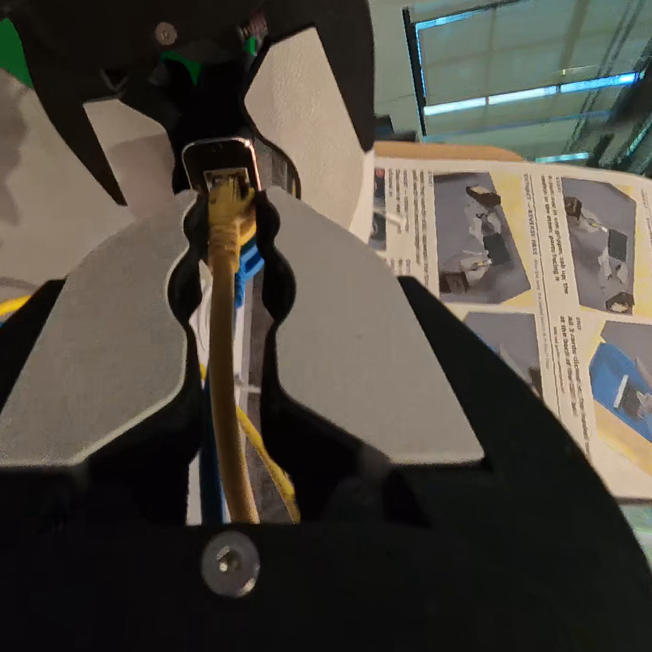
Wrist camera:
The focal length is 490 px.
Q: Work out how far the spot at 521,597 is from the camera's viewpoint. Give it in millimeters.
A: ~58 mm
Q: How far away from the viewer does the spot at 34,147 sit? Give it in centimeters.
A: ~29.0 cm
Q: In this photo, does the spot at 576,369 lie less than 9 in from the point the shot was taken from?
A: no
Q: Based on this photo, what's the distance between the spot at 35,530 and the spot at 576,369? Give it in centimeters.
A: ~48.0 cm
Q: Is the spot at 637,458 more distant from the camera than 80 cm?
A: no
